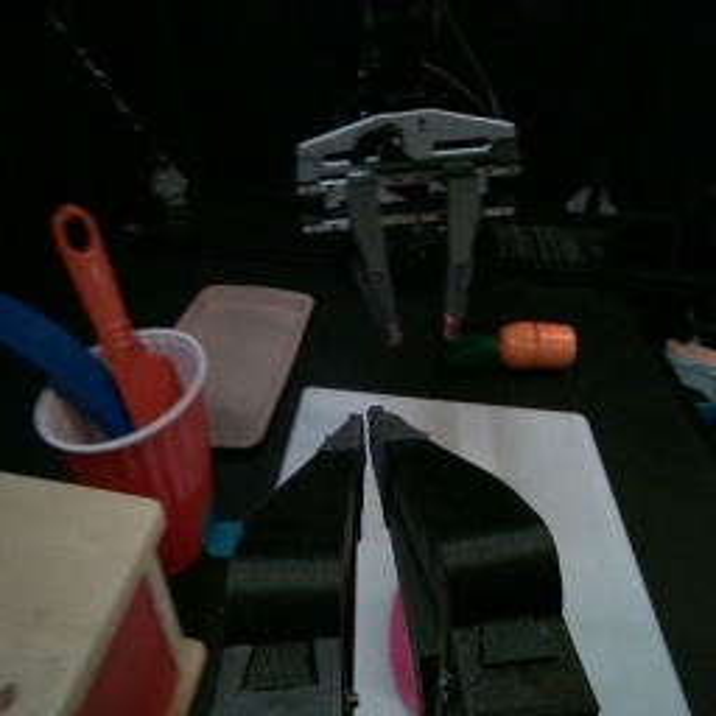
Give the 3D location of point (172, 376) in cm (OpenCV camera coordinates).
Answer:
(-13.6, 0.7, 31.3)

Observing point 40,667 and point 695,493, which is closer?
point 40,667

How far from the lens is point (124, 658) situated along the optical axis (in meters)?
0.19

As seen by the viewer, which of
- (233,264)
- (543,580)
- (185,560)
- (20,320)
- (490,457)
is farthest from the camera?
(233,264)

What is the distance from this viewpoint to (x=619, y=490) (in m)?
0.35

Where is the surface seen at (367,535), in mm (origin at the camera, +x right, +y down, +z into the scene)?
(5, 94, 320)

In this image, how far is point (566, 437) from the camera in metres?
0.39

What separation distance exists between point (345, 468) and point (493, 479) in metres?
0.03

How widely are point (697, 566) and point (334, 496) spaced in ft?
1.10

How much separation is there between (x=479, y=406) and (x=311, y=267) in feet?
1.00

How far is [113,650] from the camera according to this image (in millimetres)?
180

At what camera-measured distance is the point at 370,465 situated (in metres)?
0.36

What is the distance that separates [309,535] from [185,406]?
202 millimetres

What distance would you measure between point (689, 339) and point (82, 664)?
75.3 centimetres

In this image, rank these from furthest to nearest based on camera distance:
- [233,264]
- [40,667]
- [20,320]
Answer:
[233,264], [20,320], [40,667]

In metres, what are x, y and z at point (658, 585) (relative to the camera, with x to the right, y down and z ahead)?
(0.203, 0.114, 0.295)

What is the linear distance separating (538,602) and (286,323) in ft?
1.55

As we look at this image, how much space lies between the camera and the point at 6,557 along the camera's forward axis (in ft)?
0.62

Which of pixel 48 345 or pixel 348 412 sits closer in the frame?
pixel 48 345

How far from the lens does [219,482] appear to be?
0.36 m

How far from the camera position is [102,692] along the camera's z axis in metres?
0.17

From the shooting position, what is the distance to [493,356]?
44.4 centimetres
